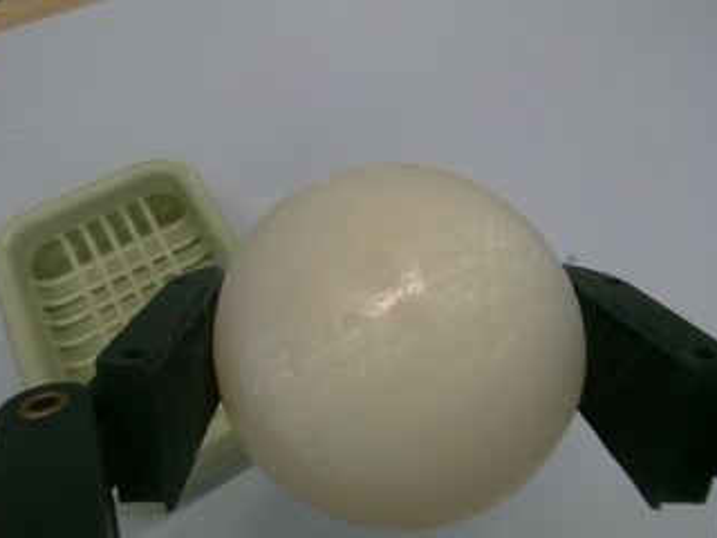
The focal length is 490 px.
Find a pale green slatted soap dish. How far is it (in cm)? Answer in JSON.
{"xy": [99, 263], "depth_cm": 19.9}
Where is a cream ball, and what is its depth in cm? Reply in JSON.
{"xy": [399, 344], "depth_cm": 7.2}
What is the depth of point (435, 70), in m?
0.283
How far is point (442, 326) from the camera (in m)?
0.073
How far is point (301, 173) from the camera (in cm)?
24.5
